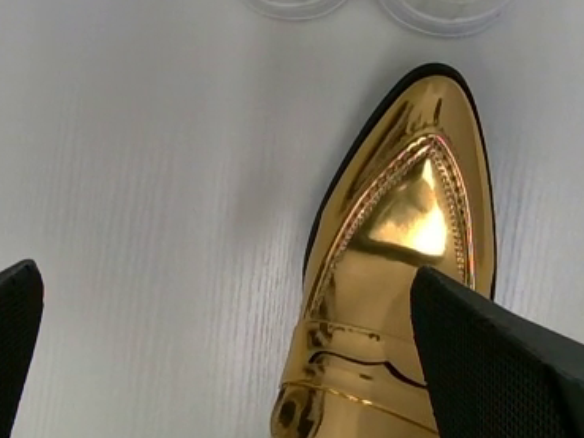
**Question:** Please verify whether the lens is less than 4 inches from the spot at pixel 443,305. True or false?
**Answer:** False.

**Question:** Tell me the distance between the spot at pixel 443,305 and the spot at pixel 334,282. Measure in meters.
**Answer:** roughly 0.16 meters

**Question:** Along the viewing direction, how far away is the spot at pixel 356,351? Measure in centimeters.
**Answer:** Looks like 27 centimeters.

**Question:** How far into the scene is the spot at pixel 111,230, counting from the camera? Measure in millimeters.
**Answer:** 347 millimeters or so.

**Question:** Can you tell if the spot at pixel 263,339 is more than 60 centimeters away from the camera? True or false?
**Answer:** False.

